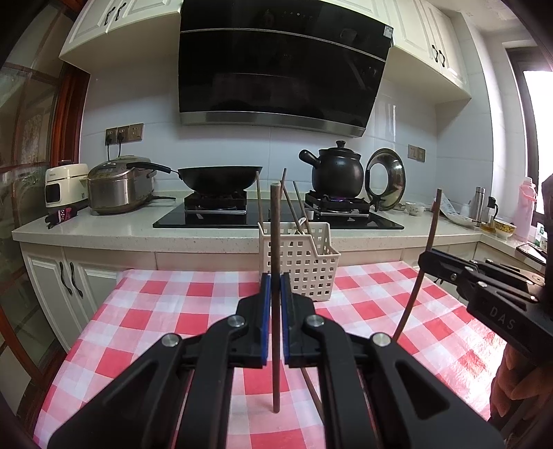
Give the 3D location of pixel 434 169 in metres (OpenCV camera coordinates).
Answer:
(1.152, -0.419, 1.193)

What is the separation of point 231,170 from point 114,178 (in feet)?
1.450

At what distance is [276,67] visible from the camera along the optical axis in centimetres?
70.1

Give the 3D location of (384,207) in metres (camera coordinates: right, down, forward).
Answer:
(0.527, -0.099, 0.935)

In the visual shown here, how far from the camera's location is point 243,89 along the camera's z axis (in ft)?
2.501

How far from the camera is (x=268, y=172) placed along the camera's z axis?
1.043m

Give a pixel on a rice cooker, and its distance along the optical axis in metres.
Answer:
[119,184], 0.609 metres

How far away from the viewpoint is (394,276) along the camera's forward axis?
20.25 inches

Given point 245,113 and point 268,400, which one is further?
point 245,113

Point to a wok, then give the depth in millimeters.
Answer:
(219,176), 626 millimeters

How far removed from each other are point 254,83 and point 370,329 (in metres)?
0.930

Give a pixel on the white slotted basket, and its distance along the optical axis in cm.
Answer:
(306, 266), 38.0 cm

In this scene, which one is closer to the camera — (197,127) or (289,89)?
(289,89)

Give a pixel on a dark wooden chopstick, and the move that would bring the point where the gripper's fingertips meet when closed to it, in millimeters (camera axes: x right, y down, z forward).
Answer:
[275,221], offset (0, -38, -13)

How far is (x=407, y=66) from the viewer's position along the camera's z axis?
2.391 feet

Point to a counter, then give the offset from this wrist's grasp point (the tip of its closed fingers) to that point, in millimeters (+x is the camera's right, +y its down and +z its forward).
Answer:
(103, 231), offset (-486, -23, 328)

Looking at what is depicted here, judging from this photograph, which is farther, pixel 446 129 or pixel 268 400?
pixel 446 129

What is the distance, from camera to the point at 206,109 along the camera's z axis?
803mm

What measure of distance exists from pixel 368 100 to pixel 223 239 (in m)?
0.916

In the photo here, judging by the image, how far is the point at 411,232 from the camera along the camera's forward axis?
612 millimetres

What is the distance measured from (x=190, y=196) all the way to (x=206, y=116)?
0.427 meters

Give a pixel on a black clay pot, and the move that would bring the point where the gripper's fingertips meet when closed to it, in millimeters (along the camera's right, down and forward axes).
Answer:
(337, 169), offset (221, -243, 598)

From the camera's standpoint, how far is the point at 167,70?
31.17 inches
